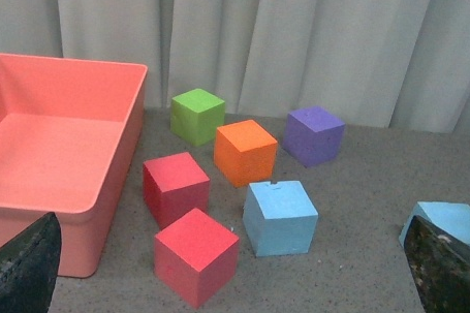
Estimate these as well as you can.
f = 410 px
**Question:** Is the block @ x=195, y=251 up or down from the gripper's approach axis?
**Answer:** Down.

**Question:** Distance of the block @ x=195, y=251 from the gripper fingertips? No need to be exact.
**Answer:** 0.29m.

